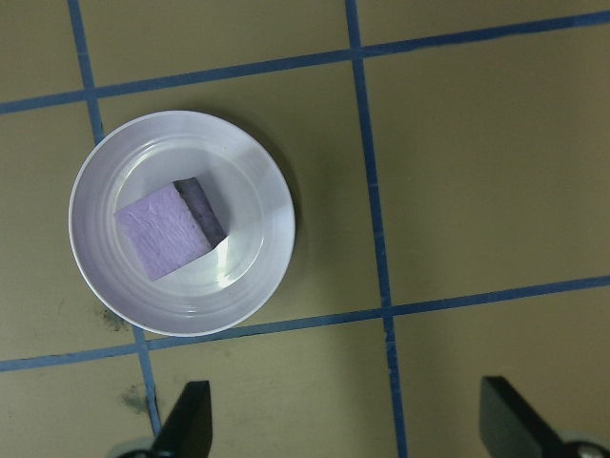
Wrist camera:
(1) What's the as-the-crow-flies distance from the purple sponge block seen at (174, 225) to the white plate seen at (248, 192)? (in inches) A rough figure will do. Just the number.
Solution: 3
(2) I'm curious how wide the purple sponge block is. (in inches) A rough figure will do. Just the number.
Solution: 3
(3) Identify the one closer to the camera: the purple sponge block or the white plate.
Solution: purple sponge block
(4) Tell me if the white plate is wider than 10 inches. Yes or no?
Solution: No
